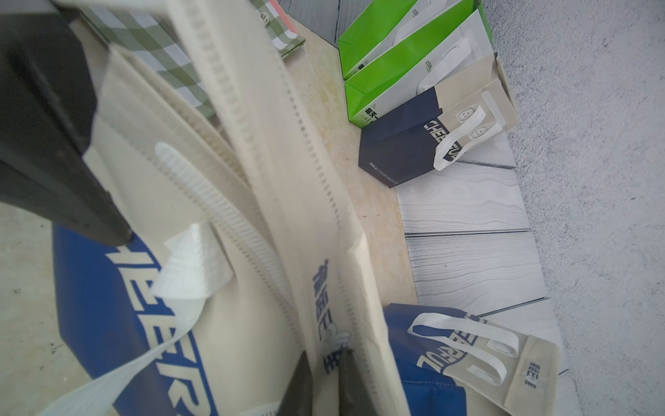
### What's the range from the camera to the surface at (492, 391) in cm? Format: JSON
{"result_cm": 23.1}

### How much more depth does the surface at (329, 77) have than the surface at (521, 363) in cm? Format: JSON
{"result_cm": 23.1}

### What's the depth to the surface at (520, 234) in cm? Format: JSON
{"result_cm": 45.1}

### I need to know which is nearer the camera, the surface at (438, 378) or the surface at (396, 118). Format: JSON
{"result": "surface at (438, 378)"}

